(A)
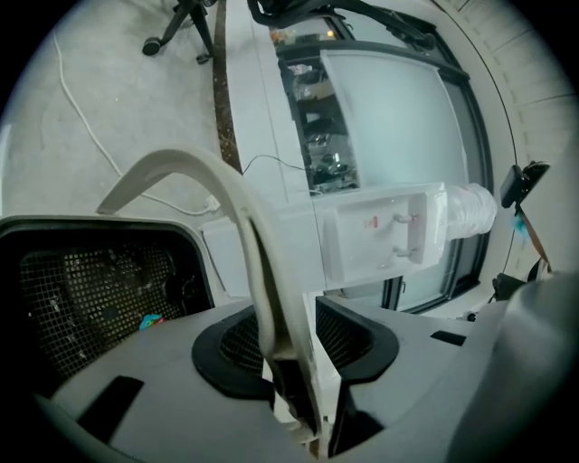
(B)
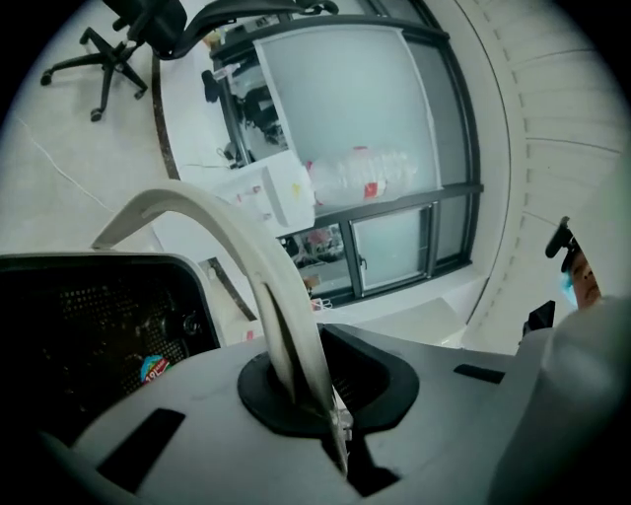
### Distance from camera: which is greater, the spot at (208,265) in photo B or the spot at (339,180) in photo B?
the spot at (208,265) in photo B

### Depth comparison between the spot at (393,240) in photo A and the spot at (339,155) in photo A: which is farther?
the spot at (339,155) in photo A

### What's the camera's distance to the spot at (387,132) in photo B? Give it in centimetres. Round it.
87 cm

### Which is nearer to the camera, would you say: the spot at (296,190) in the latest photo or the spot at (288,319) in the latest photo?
the spot at (288,319) in the latest photo

